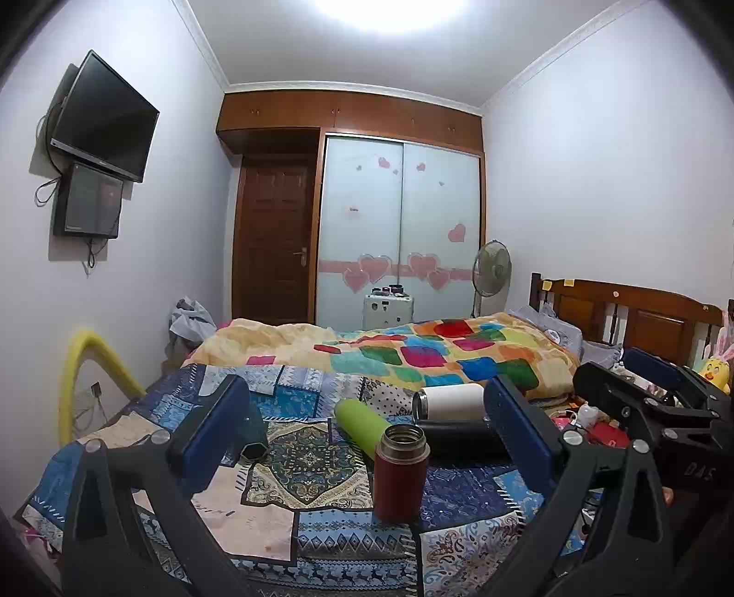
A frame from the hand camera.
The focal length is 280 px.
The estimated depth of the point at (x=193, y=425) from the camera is 0.07m.
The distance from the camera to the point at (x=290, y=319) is 2.89m.
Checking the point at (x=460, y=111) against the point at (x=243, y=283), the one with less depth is the point at (x=460, y=111).
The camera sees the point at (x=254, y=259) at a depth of 2.79m.
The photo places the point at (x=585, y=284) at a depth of 1.23m.
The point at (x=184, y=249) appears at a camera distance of 1.79m.
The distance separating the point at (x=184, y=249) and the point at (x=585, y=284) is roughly 2.66m.
